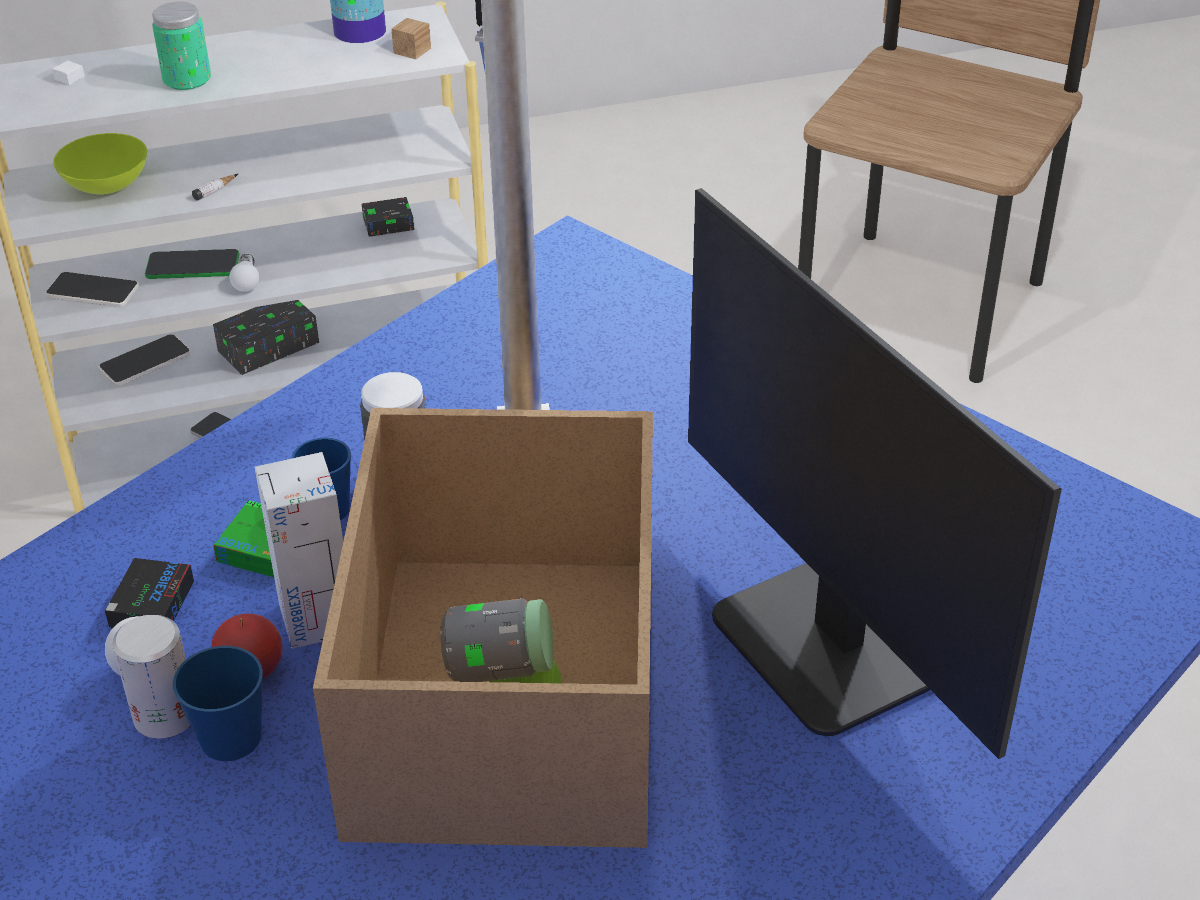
[INFO] nearer item, the monitor at (859, 501) vs the spot at pixel (1109, 534): the monitor at (859, 501)
[INFO] distance camera to the box at (150, 590): 1.94 m
[INFO] the jar at (497, 640) depth from viewpoint: 1.71 m
[INFO] the spot at pixel (1044, 640) range from camera: 1.90 m
